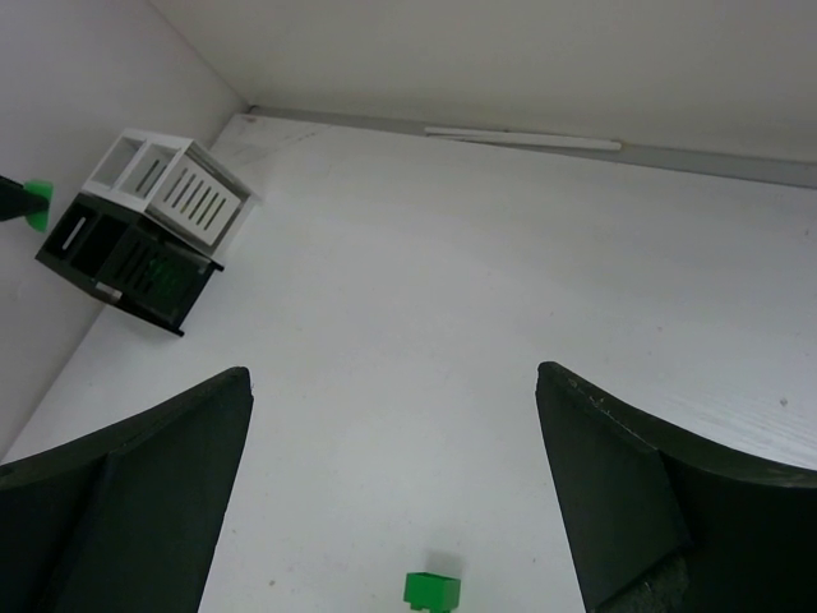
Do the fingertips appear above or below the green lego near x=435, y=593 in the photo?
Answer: above
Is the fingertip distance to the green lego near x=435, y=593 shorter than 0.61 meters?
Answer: yep
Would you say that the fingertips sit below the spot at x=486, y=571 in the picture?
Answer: nope
